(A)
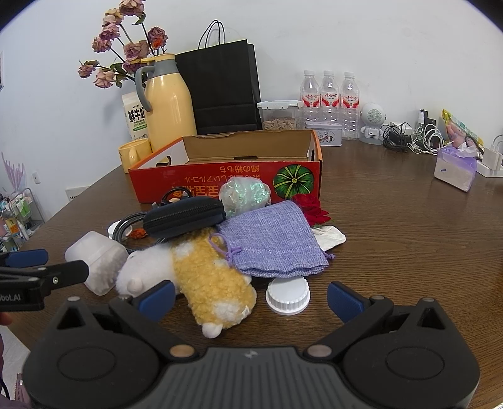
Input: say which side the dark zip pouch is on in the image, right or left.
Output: left
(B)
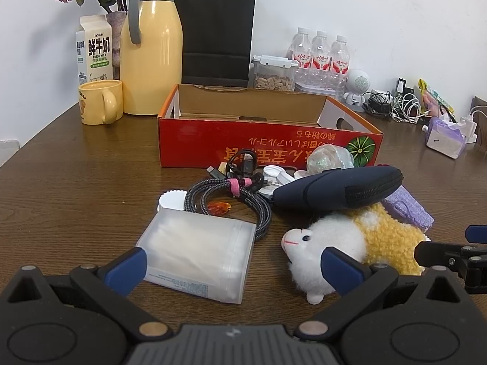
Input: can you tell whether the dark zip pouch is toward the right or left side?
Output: right
